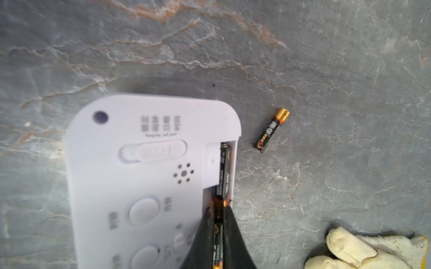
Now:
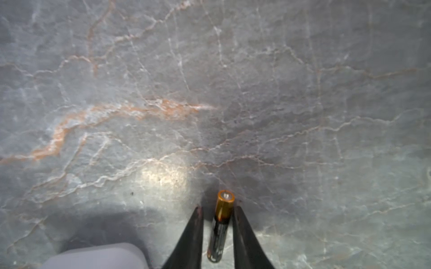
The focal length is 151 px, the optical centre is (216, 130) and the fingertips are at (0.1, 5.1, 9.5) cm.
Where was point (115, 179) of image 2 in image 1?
[205, 68]
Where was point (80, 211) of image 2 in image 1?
[158, 84]
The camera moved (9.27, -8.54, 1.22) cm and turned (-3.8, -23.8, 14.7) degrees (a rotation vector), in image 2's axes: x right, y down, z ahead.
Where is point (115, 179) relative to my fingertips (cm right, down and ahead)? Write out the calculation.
Same point in image 1: (205, 68)
Lens distortion: small
Without the rotation = (205, 68) rotated by (3.8, 23.8, -14.7) degrees = (251, 50)
Shift in x = 251 - 115 = 136 px
Pixels from centre = 251 - 216 = 35 px
Depth = (focal length * move right - pixels from centre * move ahead) / shift = (151 * 9.27 - 35 * 1.22) / 136 = (1399.77 - 42.7) / 136 = 1357.07 / 136 = 10.0 cm
Right of the camera ~ -6.7 cm
Down from the camera ~ 3.0 cm
Offset = (right, down, depth) - fingertips = (-6.7, 3.0, 10.0) - (0.1, 5.1, 9.5) = (-6.8, -2.1, 0.5) cm
If I closed now, would that point be between the fingertips? no
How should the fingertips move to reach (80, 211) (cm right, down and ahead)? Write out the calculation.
Same point in image 1: (158, 84)
Lens distortion: small
Without the rotation = (158, 84) rotated by (3.8, 23.8, -14.7) degrees = (212, 85)
Shift in x = 212 - 80 = 132 px
Pixels from centre = 212 - 216 = -4 px
Depth = (focal length * move right - pixels from centre * move ahead) / shift = (151 * 9.27 - (-4) * 1.22) / 132 = (1399.77 - (-4.88)) / 132 = 1404.65 / 132 = 10.6 cm
Right of the camera ~ -9.6 cm
Down from the camera ~ 5.3 cm
Offset = (right, down, depth) - fingertips = (-9.6, 5.3, 10.6) - (0.1, 5.1, 9.5) = (-9.7, 0.2, 1.1) cm
If I closed now, would that point be between the fingertips? no
